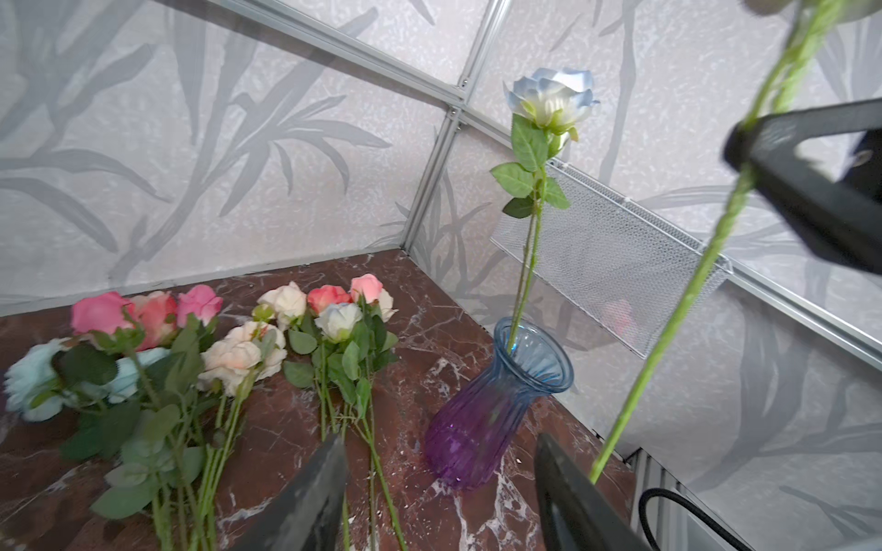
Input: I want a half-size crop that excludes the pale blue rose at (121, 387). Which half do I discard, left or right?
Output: Left
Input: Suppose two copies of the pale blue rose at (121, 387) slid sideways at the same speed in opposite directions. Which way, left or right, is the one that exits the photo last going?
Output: Right
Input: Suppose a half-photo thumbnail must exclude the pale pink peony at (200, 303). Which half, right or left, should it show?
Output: Right
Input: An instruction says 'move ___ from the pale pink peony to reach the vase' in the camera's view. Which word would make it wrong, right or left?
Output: Left
